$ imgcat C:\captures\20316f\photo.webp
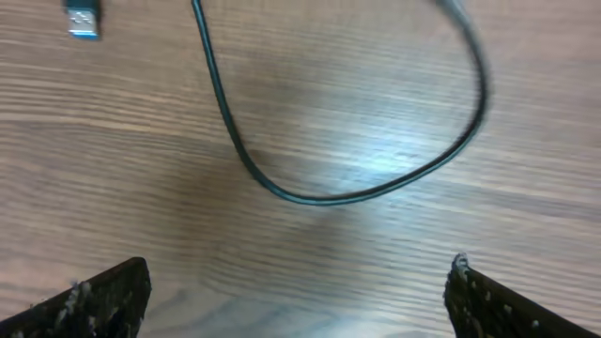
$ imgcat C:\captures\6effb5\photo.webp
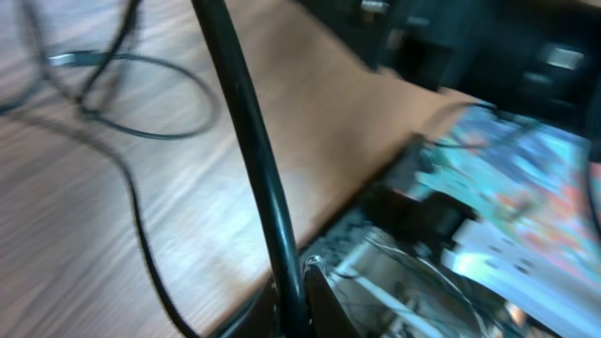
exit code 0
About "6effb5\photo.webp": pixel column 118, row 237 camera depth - 315mm.
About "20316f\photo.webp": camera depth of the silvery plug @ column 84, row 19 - 177mm.
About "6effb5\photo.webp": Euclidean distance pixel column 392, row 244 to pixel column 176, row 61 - 336mm.
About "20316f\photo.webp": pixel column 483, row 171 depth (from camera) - 181mm.
